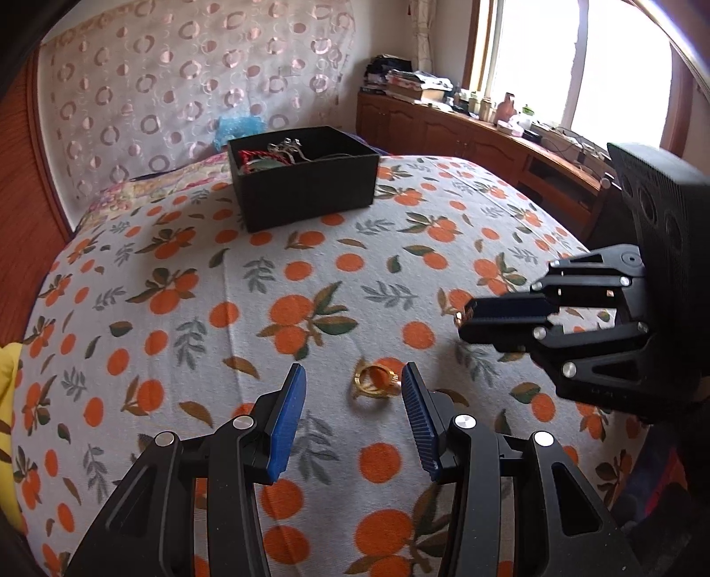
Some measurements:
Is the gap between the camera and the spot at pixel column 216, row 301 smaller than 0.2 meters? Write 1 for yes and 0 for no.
1
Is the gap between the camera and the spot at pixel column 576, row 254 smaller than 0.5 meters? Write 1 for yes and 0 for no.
1
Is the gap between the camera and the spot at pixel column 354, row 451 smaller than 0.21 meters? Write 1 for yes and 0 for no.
1
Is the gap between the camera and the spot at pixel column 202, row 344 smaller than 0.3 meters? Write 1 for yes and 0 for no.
1
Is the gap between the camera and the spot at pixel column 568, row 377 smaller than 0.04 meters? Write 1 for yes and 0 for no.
0
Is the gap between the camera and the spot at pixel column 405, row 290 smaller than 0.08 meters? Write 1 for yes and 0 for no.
0
